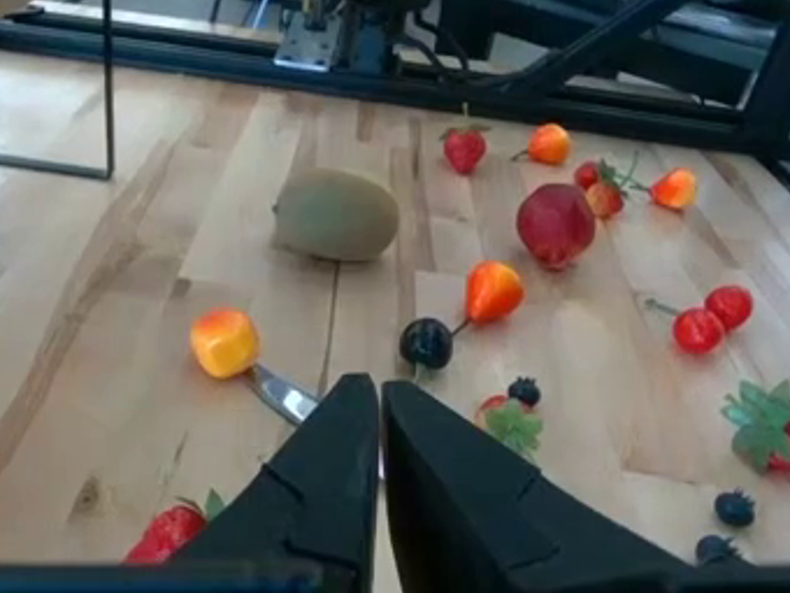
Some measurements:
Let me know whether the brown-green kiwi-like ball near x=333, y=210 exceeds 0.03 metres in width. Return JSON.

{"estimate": true}

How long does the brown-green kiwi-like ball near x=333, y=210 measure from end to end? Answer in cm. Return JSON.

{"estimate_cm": 7.1}

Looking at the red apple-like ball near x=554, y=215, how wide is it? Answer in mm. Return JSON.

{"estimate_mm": 43}

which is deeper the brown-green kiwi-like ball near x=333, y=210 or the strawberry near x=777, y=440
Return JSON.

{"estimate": "brown-green kiwi-like ball"}

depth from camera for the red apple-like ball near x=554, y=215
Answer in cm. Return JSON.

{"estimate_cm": 45.1}

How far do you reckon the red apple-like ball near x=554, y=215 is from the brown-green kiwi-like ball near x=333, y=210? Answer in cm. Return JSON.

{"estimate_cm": 13.6}

